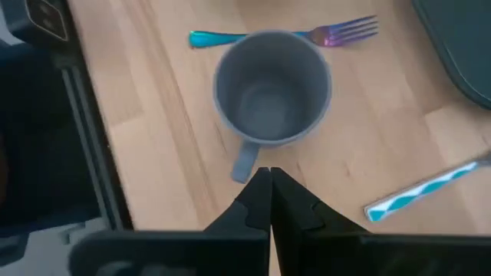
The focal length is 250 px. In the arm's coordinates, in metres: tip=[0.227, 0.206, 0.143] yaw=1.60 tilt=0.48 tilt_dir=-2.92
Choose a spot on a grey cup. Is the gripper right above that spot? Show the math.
Grey cup: at (271, 87)
Going straight down, the gripper lands at: (270, 171)
Gap right in the image ≈ 0.001 m
Gap up in the image ≈ 0.083 m
Image right, in the arm's axes = (cos(yaw), sin(yaw)) = (cos(1.60), sin(1.60)) = (-0.029, 1.000)
Image up, in the arm's axes = (-sin(yaw), cos(yaw)) = (-1.000, -0.029)
Move = gap right * image right + gap up * image up = 0.001 * (-0.029, 1.000) + 0.083 * (-1.000, -0.029) = (-0.083, -0.001) m
New position = tip + move = (0.227, 0.206) + (-0.083, -0.001) = (0.144, 0.205) m
Distance to move = sqrt((-0.083)^2 + (-0.001)^2) = 0.083 m
Lined up (within 0.02 m)? 0.083 >= 0.02, so no
